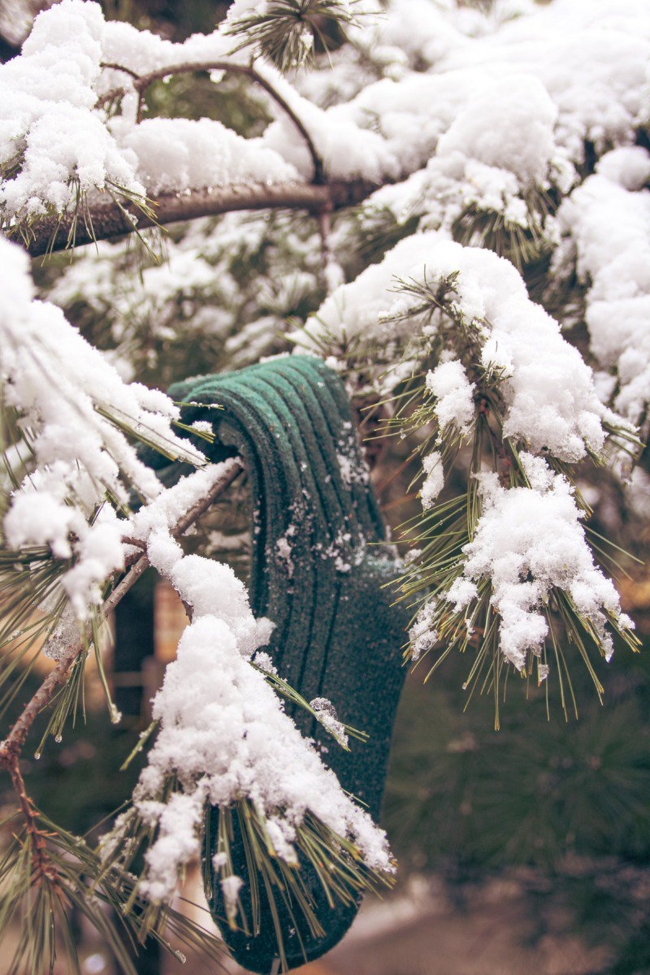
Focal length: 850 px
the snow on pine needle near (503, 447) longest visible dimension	260 mm
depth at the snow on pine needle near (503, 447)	476 mm
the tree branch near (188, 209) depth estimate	589 mm
